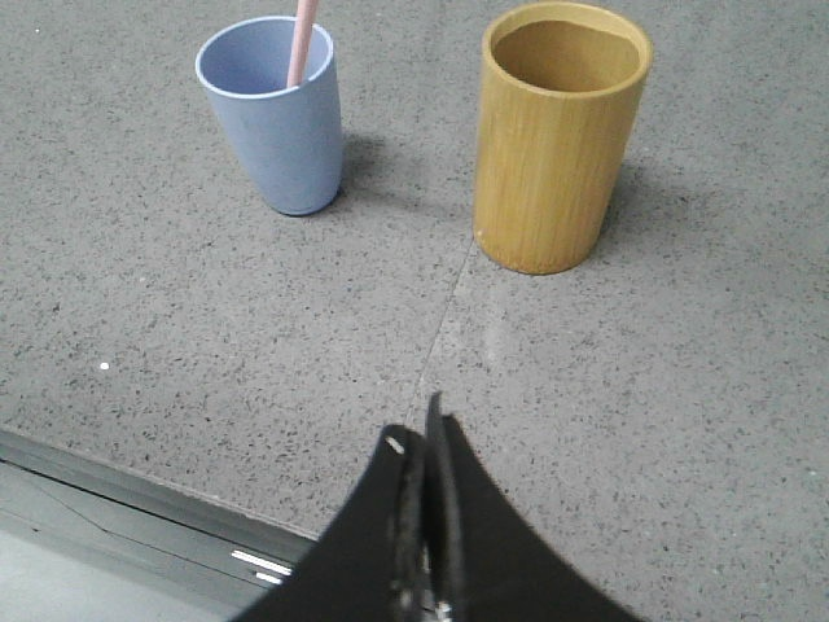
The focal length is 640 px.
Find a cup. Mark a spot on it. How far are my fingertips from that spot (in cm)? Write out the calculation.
Where the fingertips would meet: at (426, 471), depth ≈ 11.7 cm
Cup: at (283, 132), depth ≈ 36.1 cm
Forward = object depth − fingertip depth = 36.1 − 11.7 = 24.4 cm
Right of the fingertips ≈ -7.5 cm
Down from the fingertips ≈ -12.4 cm
Straight-line distance = √(forward² + right² + down²) = √(24.4² + (-7.5)² + (-12.4)²) = 28.4 cm
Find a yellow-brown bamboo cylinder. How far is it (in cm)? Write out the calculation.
Pixel: (565, 65)
Edge pixels: (478, 134), (626, 142)
Size in pixels = √((626 − 478)² + (142 − 134)²) = 148 px
Physical size ≈ 7.6 cm
Depth = focal length × physical size ÷ size in pixels = 640 × 7.6 ÷ 148 = 32.9 cm
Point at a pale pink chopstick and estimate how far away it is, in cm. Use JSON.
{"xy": [301, 29], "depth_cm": 31.5}
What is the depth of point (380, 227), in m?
0.425
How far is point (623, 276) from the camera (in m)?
0.390
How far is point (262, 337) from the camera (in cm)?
37.8
